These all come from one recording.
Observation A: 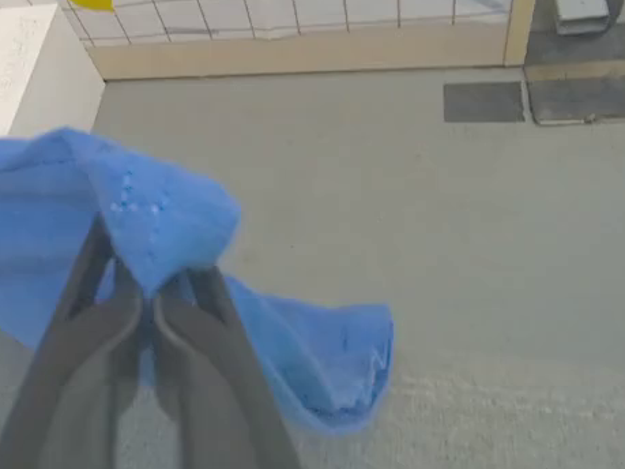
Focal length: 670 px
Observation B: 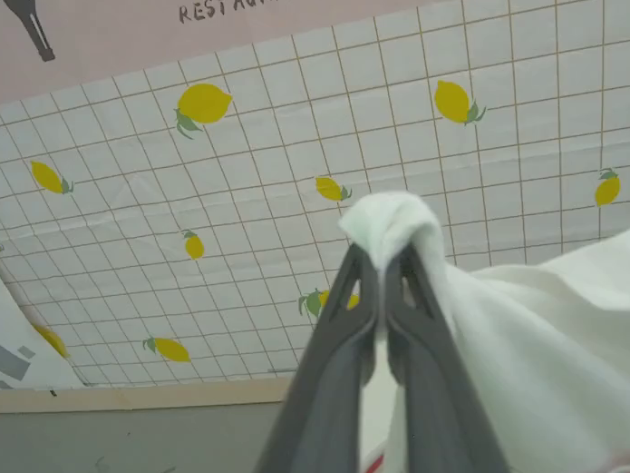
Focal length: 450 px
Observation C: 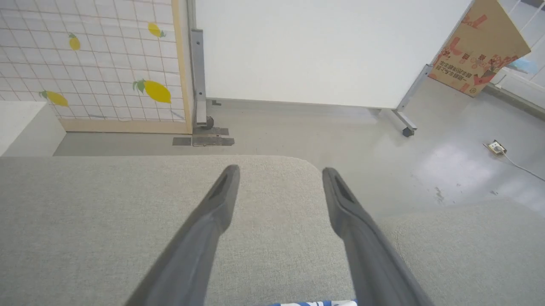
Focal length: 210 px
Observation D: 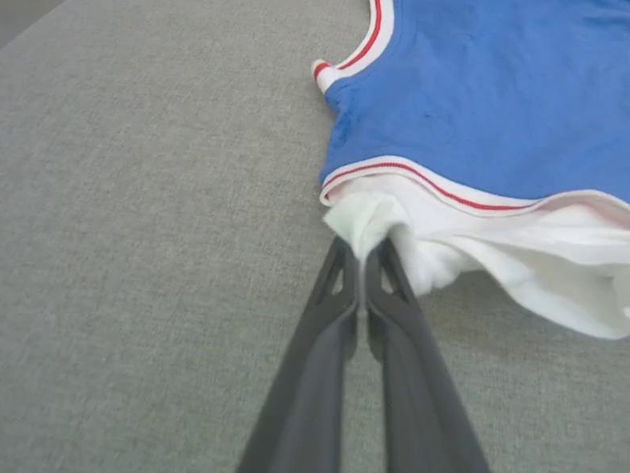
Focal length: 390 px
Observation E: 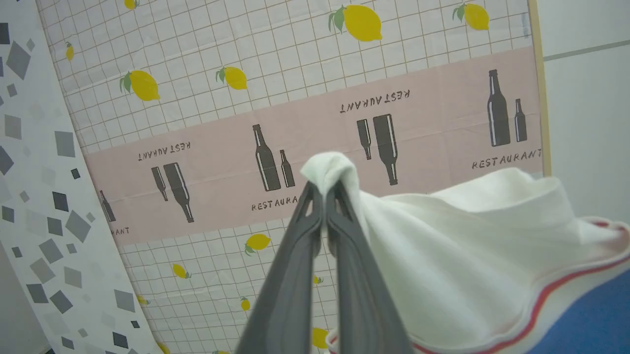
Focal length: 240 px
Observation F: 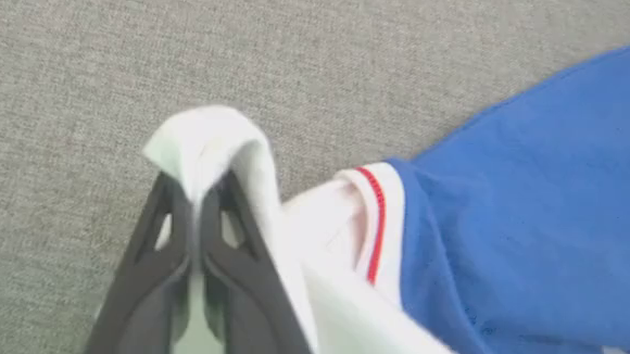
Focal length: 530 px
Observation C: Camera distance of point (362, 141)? Around 1.125 meters.
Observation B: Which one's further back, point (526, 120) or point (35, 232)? I think point (35, 232).
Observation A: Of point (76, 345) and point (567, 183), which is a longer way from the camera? The more distant is point (567, 183).
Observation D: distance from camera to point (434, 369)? Approximately 0.067 meters.
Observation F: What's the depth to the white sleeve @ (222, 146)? That's 0.097 meters.
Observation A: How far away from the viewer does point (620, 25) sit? The camera is 0.746 meters from point (620, 25).
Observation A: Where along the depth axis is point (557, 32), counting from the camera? 0.751 meters.
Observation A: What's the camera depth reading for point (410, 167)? It's 0.709 meters away.
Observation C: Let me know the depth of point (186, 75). It's about 0.738 meters away.
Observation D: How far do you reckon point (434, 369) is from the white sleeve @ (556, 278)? About 0.087 meters.
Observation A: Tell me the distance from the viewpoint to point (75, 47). 0.738 meters or so.
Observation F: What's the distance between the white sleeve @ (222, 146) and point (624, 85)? That's roughly 0.190 meters.
